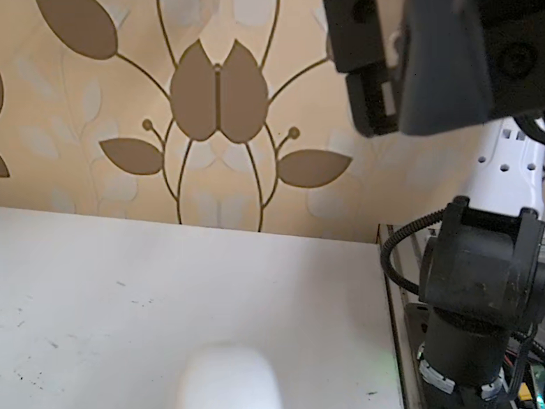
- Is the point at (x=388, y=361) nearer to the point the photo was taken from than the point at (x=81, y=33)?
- Yes
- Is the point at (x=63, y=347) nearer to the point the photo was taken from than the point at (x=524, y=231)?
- No
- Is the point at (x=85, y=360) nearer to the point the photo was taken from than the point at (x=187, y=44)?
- Yes
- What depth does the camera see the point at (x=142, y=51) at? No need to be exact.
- Approximately 68 cm.
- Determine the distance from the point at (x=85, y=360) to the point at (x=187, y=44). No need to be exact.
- The distance is about 43 cm.
